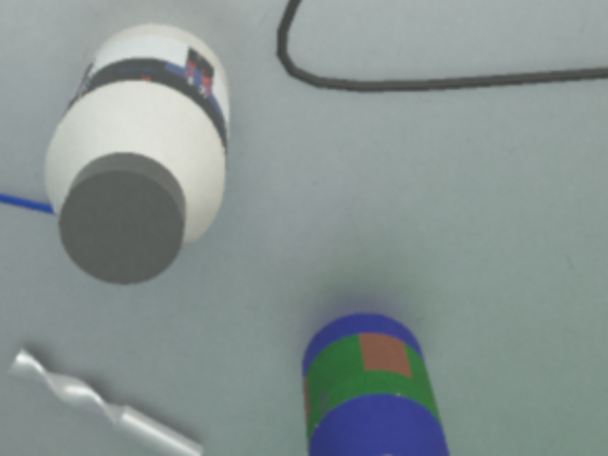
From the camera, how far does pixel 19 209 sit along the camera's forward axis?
1.245 feet

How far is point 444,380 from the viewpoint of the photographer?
0.41 m

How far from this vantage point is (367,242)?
1.279 feet

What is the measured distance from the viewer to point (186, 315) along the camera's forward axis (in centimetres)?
39.8

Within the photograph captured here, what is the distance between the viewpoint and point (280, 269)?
1.288ft

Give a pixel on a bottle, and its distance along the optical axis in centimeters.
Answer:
(140, 155), 27.3 centimeters

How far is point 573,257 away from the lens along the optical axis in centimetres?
39.5

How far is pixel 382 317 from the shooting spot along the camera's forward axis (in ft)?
1.31

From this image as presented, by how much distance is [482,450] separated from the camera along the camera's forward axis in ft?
1.40
